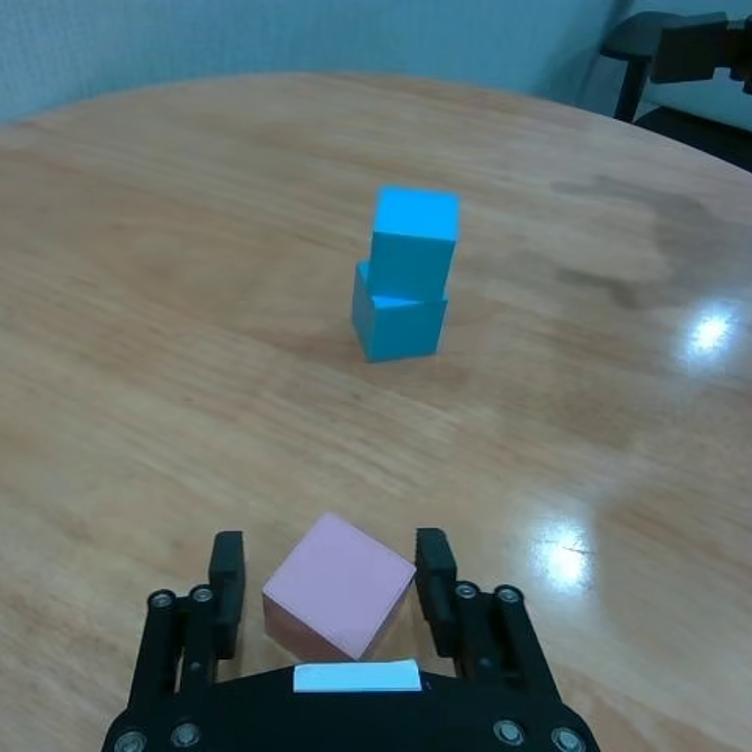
Query: 2 cm: is the pink cube wider than that?
Result: yes
